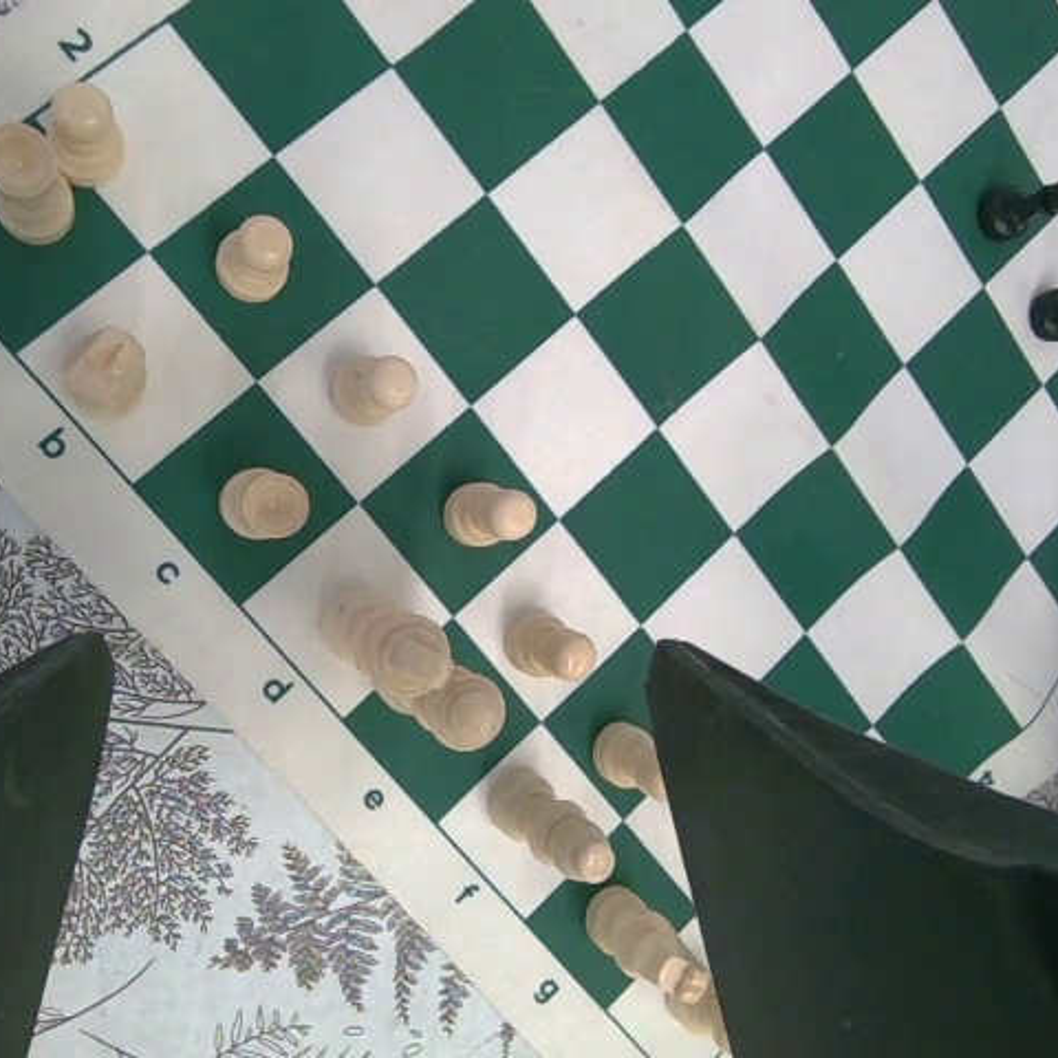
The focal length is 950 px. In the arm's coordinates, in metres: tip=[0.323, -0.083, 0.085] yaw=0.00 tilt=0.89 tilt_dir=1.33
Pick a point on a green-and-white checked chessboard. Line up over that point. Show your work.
Green-and-white checked chessboard: pixel (622, 199)
Spot straight below the gripper: (293, 612)
Gap right in the image ≈ 0.084 m
Gap up in the image ≈ 0.104 m
Image right, in the arm's axes = (cos(yaw), sin(yaw)) = (cos(0.00), sin(0.00)) = (1.000, 0.000)
Image up, in the arm's axes = (-sin(yaw), cos(yaw)) = (0.000, 1.000)
Move = gap right * image right + gap up * image up = 0.084 * (1.000, 0.000) + 0.104 * (0.000, 1.000) = (0.084, 0.104) m
Target = tip + move = (0.323, -0.083) + (0.084, 0.104) = (0.407, 0.021) m
Distance to move = sqrt(0.084^2 + 0.104^2) = 0.134 m
Lined up before the move (within 0.02 m)? 0.134 >= 0.02, so no
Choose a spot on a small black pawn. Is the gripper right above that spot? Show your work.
Small black pawn: pixel (1006, 210)
Spot straight below the gripper: (293, 612)
Gap right in the image ≈ 0.205 m
Gap up in the image ≈ 0.112 m
Image right, in the arm's axes = (cos(yaw), sin(yaw)) = (cos(0.00), sin(0.00)) = (1.000, 0.000)
Image up, in the arm's axes = (-sin(yaw), cos(yaw)) = (0.000, 1.000)
Move = gap right * image right + gap up * image up = 0.205 * (1.000, 0.000) + 0.112 * (0.000, 1.000) = (0.205, 0.112) m
Target = tip + move = (0.323, -0.083) + (0.205, 0.112) = (0.528, 0.029) m
Distance to move = sqrt(0.205^2 + 0.112^2) = 0.234 m
Lined up (within 0.02 m)? 0.234 >= 0.02, so no
